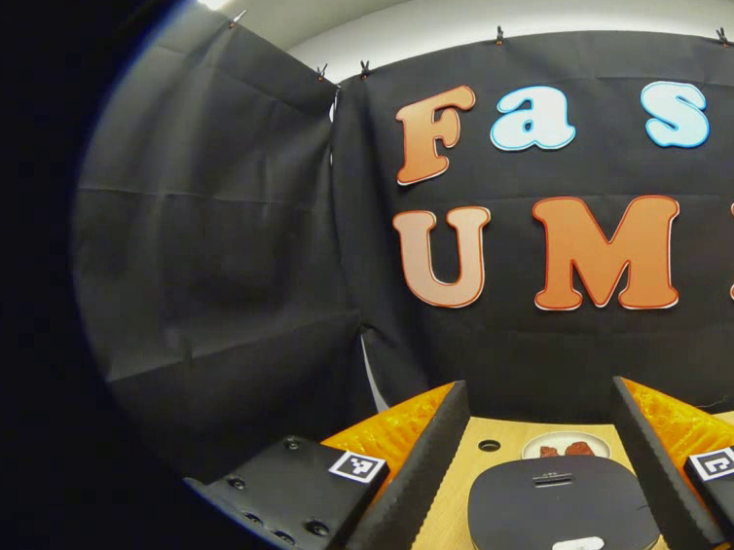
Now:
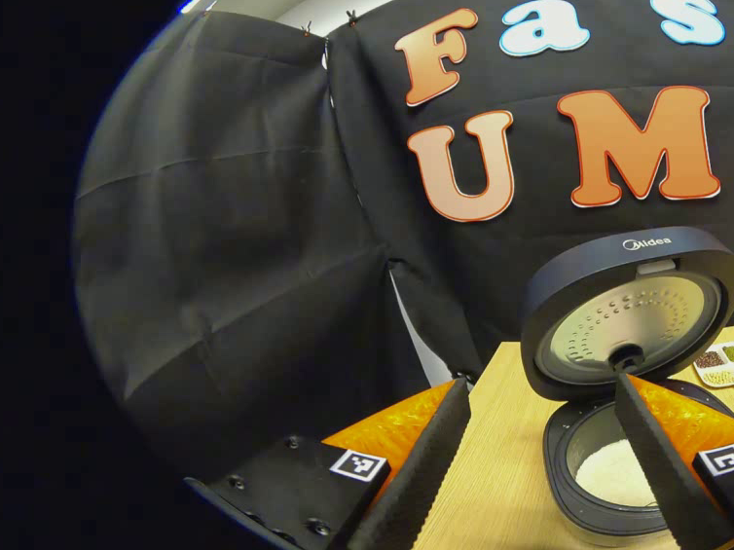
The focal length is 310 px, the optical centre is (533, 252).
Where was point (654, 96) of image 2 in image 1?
[625, 206]
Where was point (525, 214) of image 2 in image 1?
[491, 307]
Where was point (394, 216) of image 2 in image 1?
[371, 286]
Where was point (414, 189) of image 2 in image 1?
[393, 266]
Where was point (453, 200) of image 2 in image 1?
[427, 284]
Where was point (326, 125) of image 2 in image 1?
[322, 183]
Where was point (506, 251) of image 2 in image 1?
[469, 337]
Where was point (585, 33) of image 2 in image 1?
[571, 131]
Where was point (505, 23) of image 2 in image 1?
[499, 110]
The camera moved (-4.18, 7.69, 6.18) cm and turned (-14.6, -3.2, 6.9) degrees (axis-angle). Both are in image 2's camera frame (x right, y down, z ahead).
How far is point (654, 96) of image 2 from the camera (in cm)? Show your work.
Same point in image 1: (625, 206)
Lens distortion: too large to triangulate
Estimated depth ≈ 62.5 cm
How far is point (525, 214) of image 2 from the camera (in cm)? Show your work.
Same point in image 1: (491, 307)
Lens distortion: too large to triangulate
Estimated depth ≈ 81.7 cm
